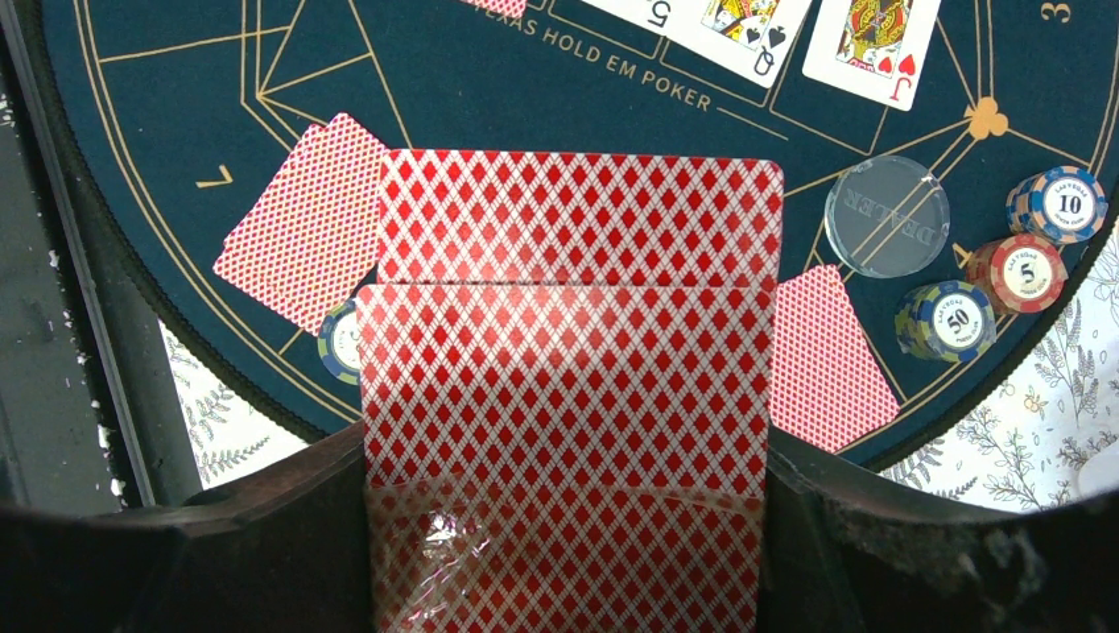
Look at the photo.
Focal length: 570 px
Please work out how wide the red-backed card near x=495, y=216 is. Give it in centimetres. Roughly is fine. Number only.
2

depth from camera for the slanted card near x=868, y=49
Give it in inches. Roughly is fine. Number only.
12

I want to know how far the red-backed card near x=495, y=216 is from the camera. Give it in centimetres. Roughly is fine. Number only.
9

